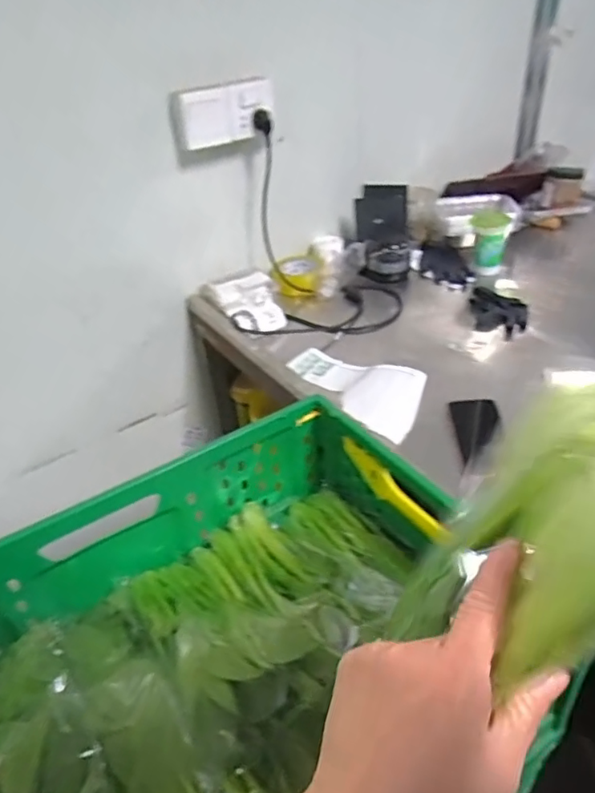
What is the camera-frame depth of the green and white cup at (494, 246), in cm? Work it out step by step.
Opposite edges: (492, 209), (492, 276)
Actual size across the view ≈ 13.7 cm
Size in pixels = 276 - 209 = 67 px
Focal length ≈ 560 px
Distance = focal length × actual size / size in pixels = 560 × 13.7 / 67 = 114.5 cm
